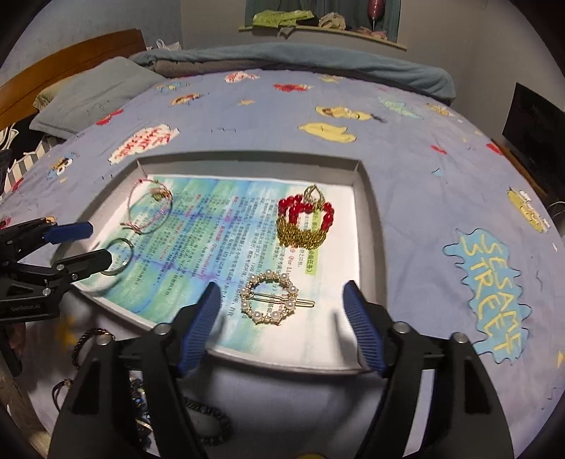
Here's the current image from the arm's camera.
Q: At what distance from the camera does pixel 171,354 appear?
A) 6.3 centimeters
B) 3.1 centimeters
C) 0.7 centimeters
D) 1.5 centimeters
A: A) 6.3 centimeters
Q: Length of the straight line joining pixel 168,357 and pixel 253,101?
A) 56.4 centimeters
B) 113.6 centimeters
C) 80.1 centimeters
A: A) 56.4 centimeters
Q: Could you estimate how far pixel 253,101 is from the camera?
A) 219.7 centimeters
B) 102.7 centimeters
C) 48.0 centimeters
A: C) 48.0 centimeters
